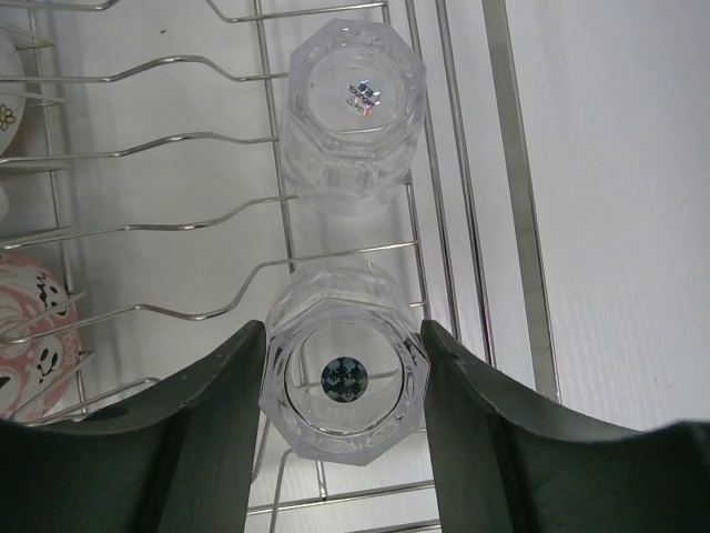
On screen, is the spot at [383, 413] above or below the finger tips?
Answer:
below
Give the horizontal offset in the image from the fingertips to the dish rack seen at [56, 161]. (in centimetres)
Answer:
15.5 centimetres to the left
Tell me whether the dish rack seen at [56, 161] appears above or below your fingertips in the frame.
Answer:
above
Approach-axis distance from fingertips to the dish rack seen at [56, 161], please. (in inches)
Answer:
4.4 inches
